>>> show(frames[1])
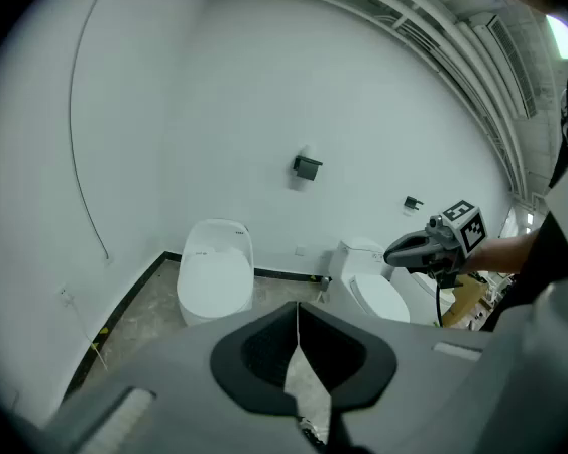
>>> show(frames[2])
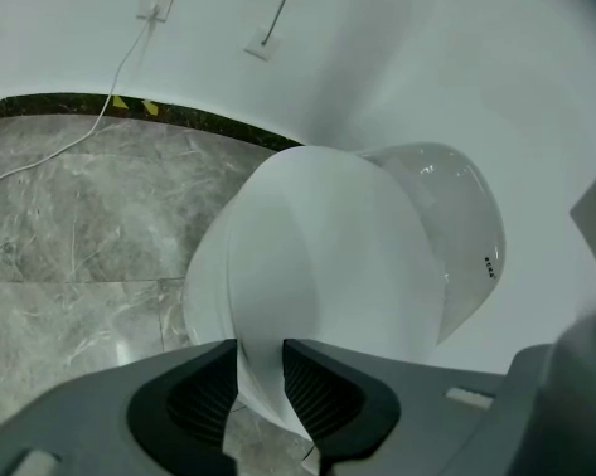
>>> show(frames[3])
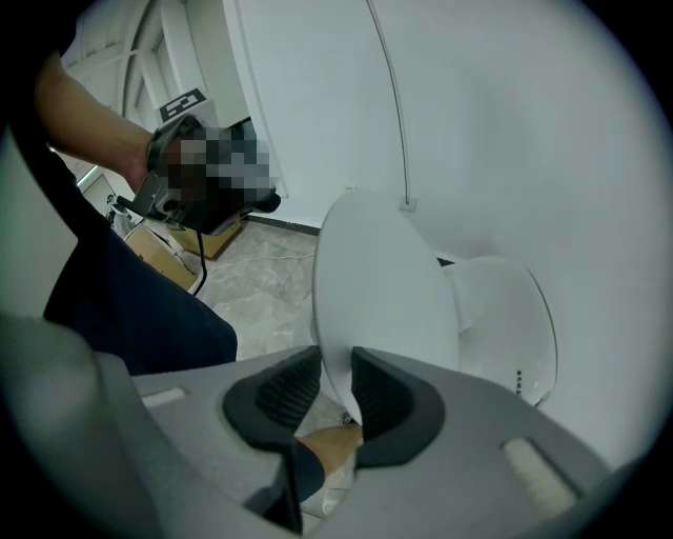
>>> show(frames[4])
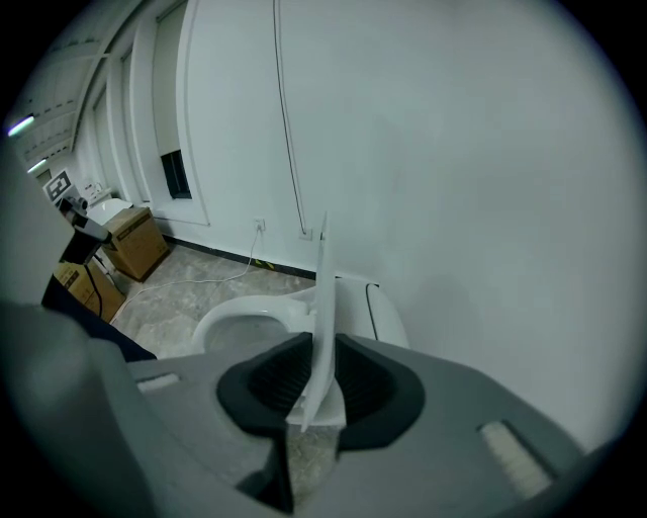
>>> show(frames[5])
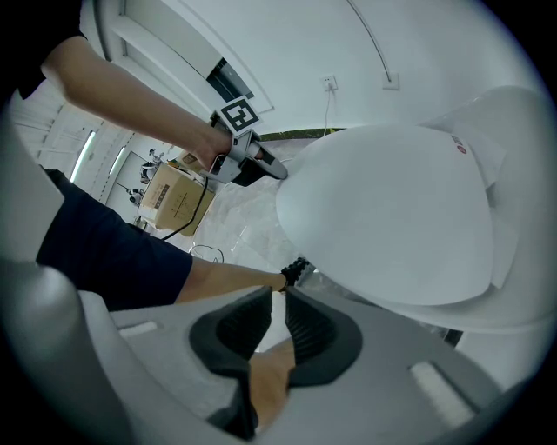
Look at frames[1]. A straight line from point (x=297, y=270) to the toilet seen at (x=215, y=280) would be 910 mm long.
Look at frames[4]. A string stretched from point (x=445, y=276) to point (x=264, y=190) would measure 1027 mm.
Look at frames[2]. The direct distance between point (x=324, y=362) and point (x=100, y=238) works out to 599 mm.
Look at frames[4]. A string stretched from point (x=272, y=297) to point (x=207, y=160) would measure 1050 mm.
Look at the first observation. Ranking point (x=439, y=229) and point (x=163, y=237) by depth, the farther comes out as point (x=163, y=237).
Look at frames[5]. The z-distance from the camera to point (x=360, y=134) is 248 mm.
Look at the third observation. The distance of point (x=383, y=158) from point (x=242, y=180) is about 810 mm.
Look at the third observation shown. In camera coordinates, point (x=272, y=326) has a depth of 900 mm.
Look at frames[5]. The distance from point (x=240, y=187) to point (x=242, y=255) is 693 mm.
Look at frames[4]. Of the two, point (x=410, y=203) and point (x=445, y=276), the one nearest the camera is point (x=445, y=276).
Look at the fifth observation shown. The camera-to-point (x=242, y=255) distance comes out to 924 mm.
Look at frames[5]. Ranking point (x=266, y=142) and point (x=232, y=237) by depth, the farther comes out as point (x=266, y=142).
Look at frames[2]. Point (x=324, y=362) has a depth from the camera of 67 mm.
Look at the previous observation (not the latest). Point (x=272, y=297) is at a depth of 558 mm.
